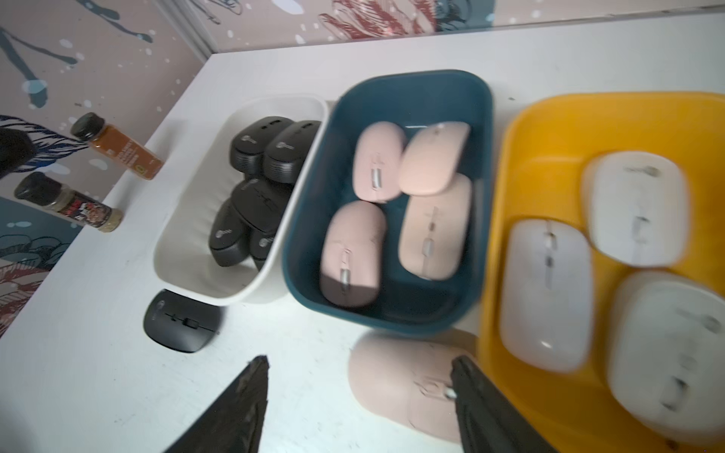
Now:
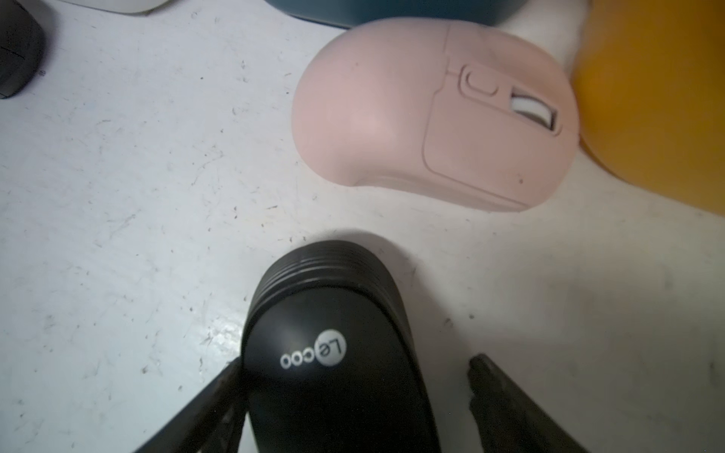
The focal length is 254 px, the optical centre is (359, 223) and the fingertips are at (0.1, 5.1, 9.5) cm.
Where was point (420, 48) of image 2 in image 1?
[403, 368]
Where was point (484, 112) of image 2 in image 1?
[433, 401]
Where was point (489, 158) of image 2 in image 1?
[438, 421]
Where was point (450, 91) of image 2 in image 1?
[417, 392]
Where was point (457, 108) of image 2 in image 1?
[421, 400]
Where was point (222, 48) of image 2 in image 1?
[308, 321]
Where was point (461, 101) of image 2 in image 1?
[423, 397]
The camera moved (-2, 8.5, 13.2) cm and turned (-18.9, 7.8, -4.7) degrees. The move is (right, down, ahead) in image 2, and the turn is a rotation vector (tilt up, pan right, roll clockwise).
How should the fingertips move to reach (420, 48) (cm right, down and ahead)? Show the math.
Same point in image 1: (403, 368)
Lens distortion: small, but non-square pixels can throw off triangulation
Depth by eye ≈ 8.1 cm
Right of the camera ≈ 1.9 cm
Down from the camera ≈ -5.2 cm
Offset = (right, down, depth) - fingertips = (1.9, -5.2, 8.1) - (0.1, 5.1, 9.5) = (1.8, -10.3, -1.4) cm
Would closing now pinch that exact spot? no
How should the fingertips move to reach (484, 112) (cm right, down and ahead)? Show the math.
Same point in image 1: (433, 401)
Lens distortion: small, but non-square pixels can throw off triangulation
Depth by eye ≈ 7.6 cm
Right of the camera ≈ 3.7 cm
Down from the camera ≈ -3.1 cm
Offset = (right, down, depth) - fingertips = (3.7, -3.1, 7.6) - (0.1, 5.1, 9.5) = (3.6, -8.2, -1.9) cm
Would closing now pinch that exact spot? no
